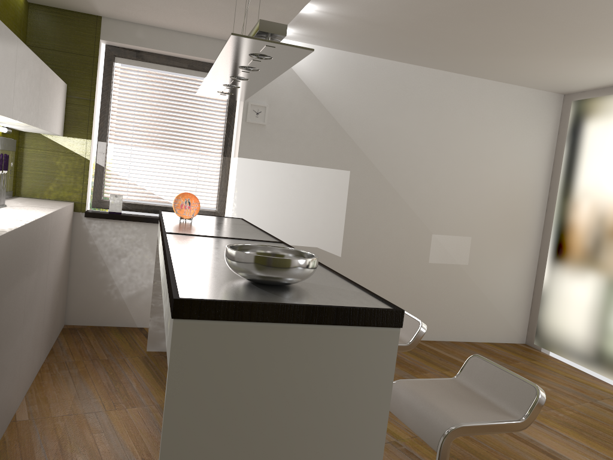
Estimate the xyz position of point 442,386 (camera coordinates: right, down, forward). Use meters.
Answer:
(0.53, 0.62, 2.09)

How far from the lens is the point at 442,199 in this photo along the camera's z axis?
214 inches

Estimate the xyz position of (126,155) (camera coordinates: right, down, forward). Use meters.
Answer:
(-1.64, -0.68, 4.84)

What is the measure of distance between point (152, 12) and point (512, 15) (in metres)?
2.67

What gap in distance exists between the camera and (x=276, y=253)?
191 centimetres

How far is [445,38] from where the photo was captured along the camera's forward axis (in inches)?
167

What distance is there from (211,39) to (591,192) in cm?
391

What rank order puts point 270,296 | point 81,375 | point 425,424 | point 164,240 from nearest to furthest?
point 270,296
point 425,424
point 164,240
point 81,375

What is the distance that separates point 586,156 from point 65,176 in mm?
4926

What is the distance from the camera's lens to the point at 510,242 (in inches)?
225

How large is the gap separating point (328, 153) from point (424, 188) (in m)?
1.09

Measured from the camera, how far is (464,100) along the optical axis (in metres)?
5.38

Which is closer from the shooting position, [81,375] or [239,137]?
[81,375]

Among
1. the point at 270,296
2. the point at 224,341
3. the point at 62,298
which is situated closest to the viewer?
the point at 224,341

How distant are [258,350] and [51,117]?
3.22 meters

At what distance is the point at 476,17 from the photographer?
12.1 ft

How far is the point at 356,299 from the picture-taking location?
1.66 metres

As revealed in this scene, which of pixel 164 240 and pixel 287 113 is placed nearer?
pixel 164 240

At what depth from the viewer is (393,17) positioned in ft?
12.8

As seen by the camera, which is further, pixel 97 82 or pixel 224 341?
pixel 97 82

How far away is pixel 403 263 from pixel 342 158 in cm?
125

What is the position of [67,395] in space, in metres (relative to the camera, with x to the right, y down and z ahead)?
(-1.48, 1.03, 3.29)

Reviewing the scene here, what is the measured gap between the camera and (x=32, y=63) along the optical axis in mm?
3177
